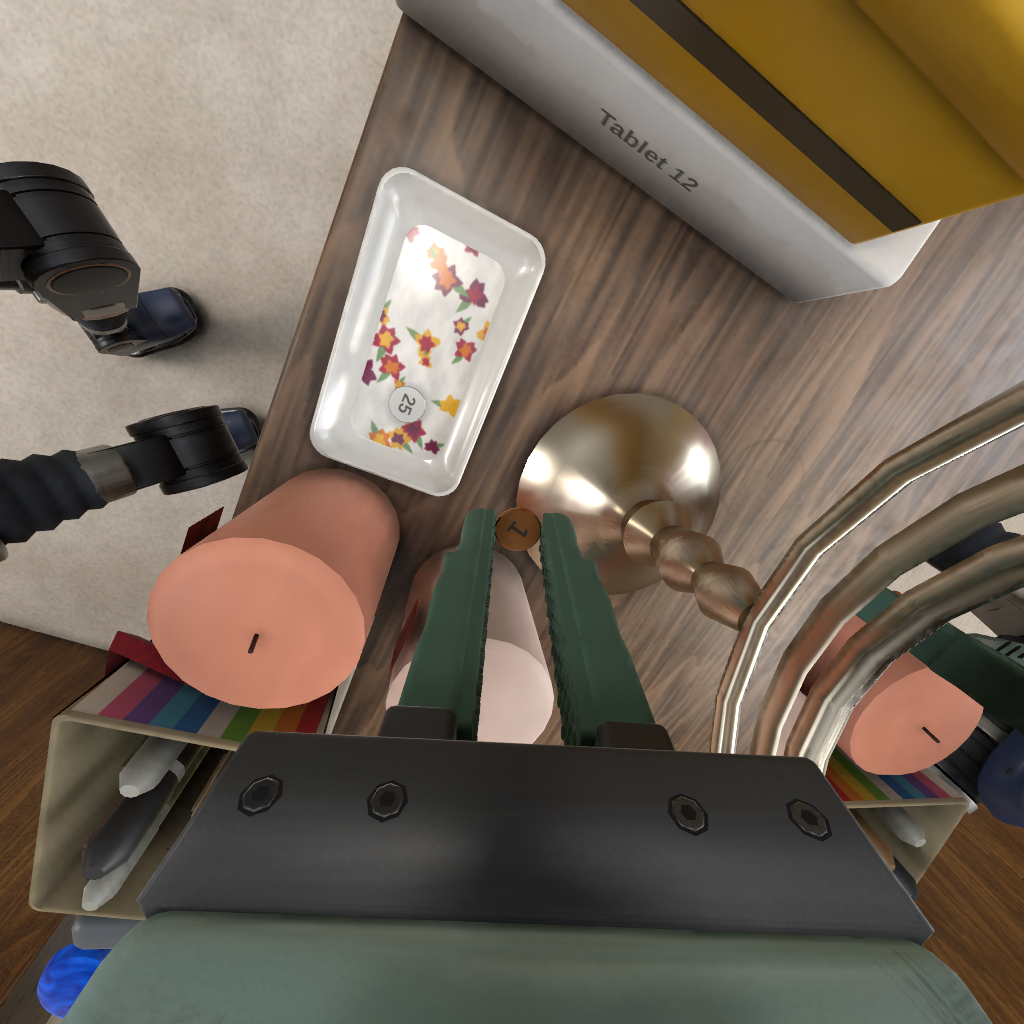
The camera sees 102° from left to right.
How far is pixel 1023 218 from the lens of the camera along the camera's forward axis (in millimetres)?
285

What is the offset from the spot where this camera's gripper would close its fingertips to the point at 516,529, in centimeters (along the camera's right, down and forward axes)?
(-0.1, 0.0, -0.3)

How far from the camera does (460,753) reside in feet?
0.185

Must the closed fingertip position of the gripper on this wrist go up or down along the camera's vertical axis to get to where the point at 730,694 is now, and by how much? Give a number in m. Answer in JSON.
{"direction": "down", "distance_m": 0.068}

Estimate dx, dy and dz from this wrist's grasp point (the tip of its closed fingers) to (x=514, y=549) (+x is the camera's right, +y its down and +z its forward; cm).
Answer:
(-0.1, 0.8, 0.1)

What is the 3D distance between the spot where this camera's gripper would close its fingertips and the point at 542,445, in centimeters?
13.3

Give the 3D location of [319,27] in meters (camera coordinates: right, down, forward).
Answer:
(-0.358, -0.901, 0.767)

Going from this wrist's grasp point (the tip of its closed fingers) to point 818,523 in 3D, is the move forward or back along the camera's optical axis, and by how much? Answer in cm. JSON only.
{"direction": "back", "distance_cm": 2.1}

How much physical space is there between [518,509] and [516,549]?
0.018m

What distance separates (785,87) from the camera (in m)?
0.151

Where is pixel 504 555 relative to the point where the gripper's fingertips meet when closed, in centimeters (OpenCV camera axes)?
(-0.8, 2.7, 15.6)

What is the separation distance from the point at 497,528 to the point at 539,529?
17mm

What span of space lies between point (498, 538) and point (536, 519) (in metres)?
0.017

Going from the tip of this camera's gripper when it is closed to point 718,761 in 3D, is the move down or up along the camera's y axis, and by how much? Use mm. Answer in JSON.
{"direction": "down", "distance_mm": 28}

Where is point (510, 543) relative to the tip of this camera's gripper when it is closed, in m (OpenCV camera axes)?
(-0.003, 0.006, 0.000)

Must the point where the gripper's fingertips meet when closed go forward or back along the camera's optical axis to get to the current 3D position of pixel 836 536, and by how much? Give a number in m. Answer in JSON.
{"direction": "back", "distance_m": 0.024}

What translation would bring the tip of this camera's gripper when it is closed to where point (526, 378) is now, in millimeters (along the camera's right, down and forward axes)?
(8, -98, 113)

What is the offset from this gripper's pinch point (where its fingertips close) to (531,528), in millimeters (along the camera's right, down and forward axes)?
(5, -1, -3)

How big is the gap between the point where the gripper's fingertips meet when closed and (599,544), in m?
0.140

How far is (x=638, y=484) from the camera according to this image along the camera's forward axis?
0.271 m
